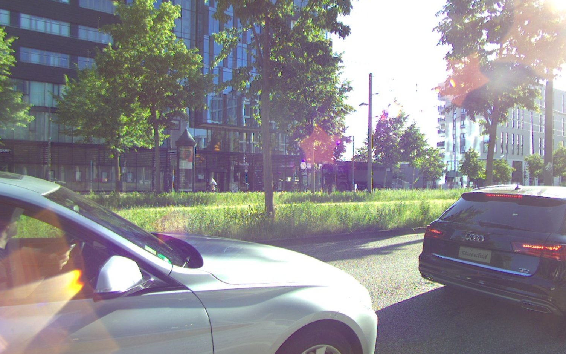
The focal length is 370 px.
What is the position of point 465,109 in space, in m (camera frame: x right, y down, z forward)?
(6.95, -2.48, 14.56)

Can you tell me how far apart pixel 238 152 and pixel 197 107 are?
1107 inches

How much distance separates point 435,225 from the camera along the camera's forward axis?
15.9 ft

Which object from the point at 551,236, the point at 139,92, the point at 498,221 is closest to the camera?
the point at 551,236

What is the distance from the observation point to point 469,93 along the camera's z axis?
1358cm

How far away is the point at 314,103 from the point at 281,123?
233 cm

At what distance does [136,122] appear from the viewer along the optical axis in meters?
26.3

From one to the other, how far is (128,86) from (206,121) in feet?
88.7

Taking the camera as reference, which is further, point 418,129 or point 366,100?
point 418,129

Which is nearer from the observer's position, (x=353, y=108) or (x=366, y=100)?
(x=353, y=108)

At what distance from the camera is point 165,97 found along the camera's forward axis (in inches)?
683

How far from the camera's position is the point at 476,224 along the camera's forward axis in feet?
13.9

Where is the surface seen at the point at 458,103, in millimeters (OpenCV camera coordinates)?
(6282, -2552, 13675)

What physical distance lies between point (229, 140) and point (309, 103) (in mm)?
27160

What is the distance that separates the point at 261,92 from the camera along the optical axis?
29.5 feet

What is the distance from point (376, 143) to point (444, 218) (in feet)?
135

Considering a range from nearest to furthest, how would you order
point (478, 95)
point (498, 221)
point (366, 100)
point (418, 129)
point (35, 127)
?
point (498, 221)
point (478, 95)
point (366, 100)
point (418, 129)
point (35, 127)

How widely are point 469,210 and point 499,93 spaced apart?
457 inches

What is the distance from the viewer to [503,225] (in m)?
4.22

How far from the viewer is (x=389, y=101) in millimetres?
44948

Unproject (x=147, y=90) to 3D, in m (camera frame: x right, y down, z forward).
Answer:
(-6.73, -4.12, 18.00)

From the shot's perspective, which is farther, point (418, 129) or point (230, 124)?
point (230, 124)

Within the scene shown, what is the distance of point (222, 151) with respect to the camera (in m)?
47.5
